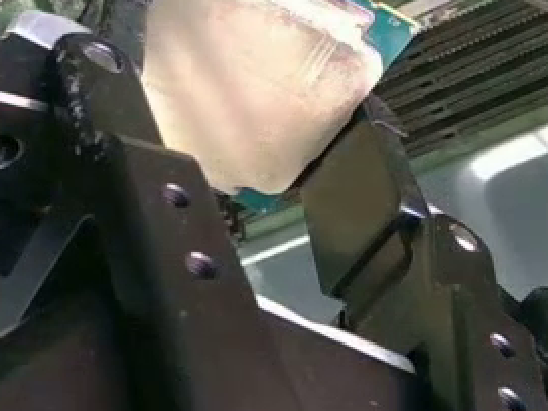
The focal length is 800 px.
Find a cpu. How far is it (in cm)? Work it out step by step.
Location: (252, 71)
Edge pixels: (147, 10), (346, 122)
Size in the image = √((346 - 147)² + (122 - 10)²) = 228 px
Physical size ≈ 4.2 cm
Depth = focal length · physical size / size in the image = 800 · 4.2 / 228 = 14.7 cm
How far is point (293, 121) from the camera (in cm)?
14.7
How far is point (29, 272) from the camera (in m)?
0.097
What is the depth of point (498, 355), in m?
0.092
